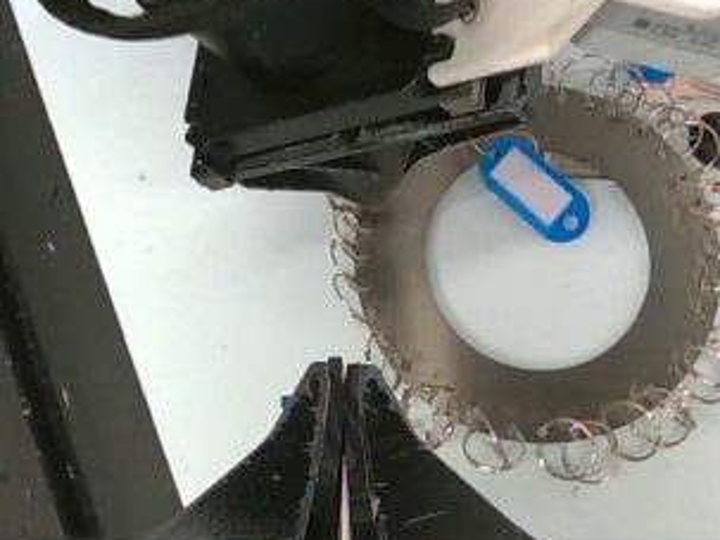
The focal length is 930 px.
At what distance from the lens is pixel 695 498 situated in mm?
332

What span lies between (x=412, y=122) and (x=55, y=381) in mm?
189

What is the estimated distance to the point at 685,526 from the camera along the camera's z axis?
0.330 metres

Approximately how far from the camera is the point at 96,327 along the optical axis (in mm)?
348

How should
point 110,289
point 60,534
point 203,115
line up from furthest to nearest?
point 110,289 → point 60,534 → point 203,115

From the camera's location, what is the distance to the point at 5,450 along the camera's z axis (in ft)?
1.093

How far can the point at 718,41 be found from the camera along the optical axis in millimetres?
194

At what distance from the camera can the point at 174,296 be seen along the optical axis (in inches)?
13.78

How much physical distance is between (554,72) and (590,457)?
148mm

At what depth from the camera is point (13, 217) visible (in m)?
0.361

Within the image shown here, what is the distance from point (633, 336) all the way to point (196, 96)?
0.189 metres

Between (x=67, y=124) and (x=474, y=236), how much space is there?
0.165m

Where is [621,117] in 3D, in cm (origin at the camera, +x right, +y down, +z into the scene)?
(10.1, -5.9, 35.9)

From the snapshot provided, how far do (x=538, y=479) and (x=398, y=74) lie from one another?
0.586 feet

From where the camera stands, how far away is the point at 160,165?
0.361m

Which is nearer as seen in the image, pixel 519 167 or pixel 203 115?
pixel 203 115

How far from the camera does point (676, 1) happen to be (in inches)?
7.18

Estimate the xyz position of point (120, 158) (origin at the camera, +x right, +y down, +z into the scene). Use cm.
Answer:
(-9.4, -4.4, 36.2)

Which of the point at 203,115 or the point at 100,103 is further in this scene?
the point at 100,103

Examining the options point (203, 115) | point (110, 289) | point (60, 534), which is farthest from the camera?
point (110, 289)

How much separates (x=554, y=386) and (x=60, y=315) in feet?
0.610

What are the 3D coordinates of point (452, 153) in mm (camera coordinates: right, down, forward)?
(35, -45, 358)

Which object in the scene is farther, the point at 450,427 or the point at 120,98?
the point at 120,98
